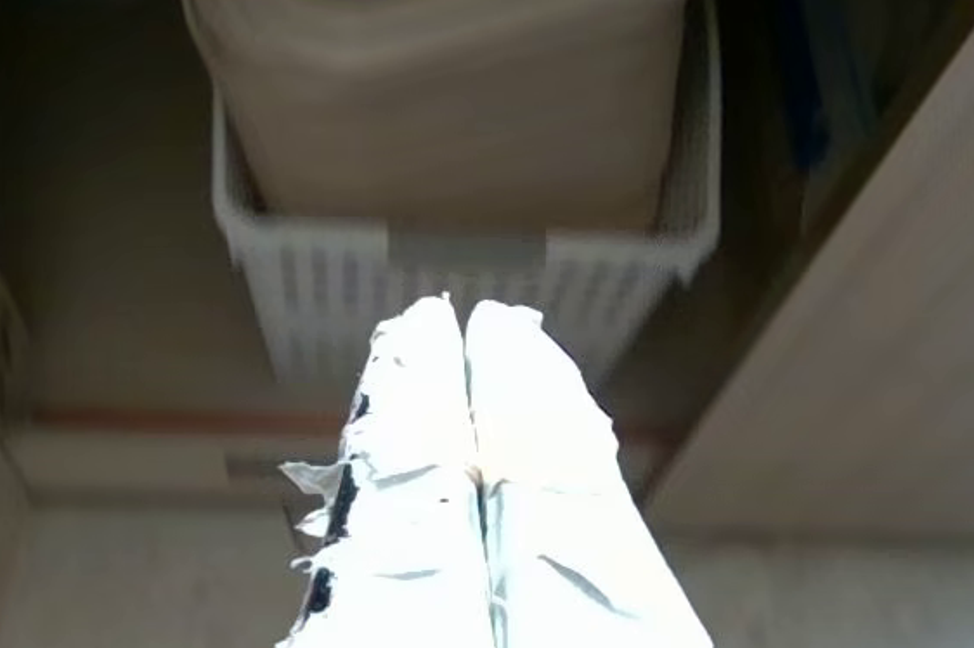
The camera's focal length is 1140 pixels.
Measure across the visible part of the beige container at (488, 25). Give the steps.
True size ≈ 22.4 cm
Edges: (190, 15), (681, 33)
Apparent size = √((681 - 190)² + (33 - 15)²) = 491 px
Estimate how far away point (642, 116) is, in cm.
56.3
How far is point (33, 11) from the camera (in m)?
0.887
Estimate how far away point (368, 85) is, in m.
0.488
